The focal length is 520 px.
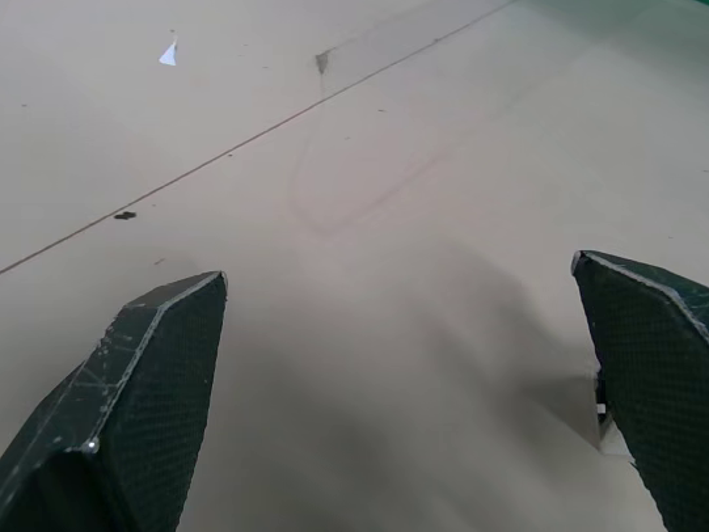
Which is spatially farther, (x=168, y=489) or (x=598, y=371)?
(x=598, y=371)

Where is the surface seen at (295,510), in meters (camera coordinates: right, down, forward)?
(-0.011, 0.044, 0.093)

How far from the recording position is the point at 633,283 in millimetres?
81

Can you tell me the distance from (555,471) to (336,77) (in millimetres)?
137

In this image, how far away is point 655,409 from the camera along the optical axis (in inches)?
2.94

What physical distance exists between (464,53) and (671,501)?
0.533 ft

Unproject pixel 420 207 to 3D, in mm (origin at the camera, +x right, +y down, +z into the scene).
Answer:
(18, -16, 142)

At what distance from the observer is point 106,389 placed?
6.2 cm

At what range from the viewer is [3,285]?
121mm

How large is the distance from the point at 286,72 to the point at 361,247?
0.262 feet

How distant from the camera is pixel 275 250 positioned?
0.131 m

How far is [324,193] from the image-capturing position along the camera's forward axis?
144 mm

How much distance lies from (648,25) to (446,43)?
0.297 feet

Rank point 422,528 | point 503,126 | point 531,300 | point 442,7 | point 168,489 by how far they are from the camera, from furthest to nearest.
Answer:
point 442,7, point 503,126, point 531,300, point 422,528, point 168,489

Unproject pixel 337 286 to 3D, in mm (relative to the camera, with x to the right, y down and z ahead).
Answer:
(-4, 5, 125)

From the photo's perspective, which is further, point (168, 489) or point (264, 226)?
point (264, 226)

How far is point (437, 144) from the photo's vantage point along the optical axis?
15.8 cm

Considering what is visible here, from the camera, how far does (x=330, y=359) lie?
4.43 inches

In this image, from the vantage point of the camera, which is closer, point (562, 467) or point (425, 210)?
point (562, 467)

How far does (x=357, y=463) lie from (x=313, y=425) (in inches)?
0.44

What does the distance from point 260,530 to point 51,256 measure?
85 mm

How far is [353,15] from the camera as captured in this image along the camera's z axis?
0.202 meters

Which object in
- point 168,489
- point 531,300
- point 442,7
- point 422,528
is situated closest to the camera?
point 168,489
